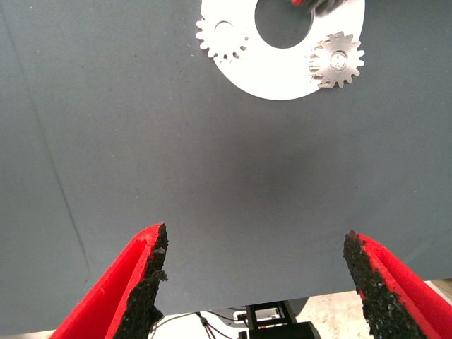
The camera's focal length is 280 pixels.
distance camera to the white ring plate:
25.3 centimeters
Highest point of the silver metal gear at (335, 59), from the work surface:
2.0 centimeters
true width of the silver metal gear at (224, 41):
4.3 centimeters
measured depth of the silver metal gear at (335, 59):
24.7 centimeters
